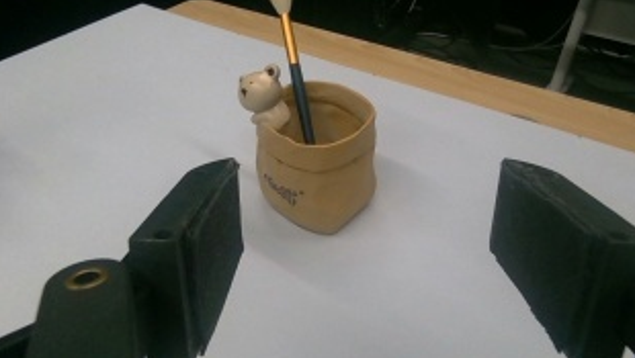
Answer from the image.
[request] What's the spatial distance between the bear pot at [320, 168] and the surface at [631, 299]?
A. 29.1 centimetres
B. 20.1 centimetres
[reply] B
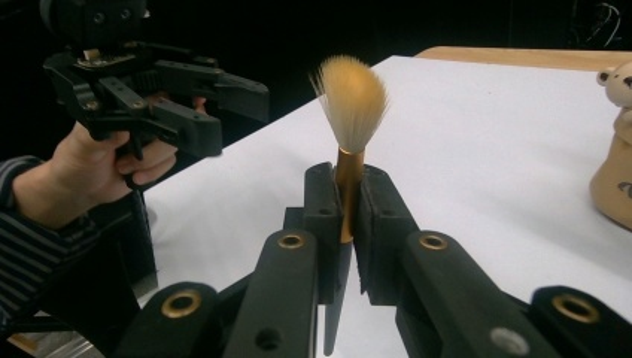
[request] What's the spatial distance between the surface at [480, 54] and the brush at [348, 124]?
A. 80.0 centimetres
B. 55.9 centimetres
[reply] B
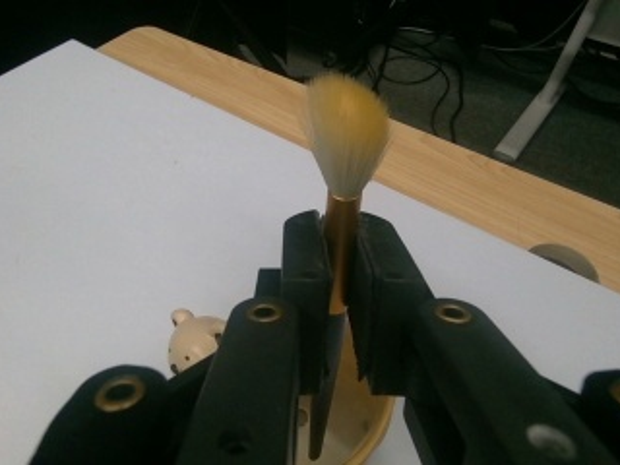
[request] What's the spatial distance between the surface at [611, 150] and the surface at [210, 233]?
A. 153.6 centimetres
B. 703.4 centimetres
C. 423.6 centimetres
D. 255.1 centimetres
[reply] A
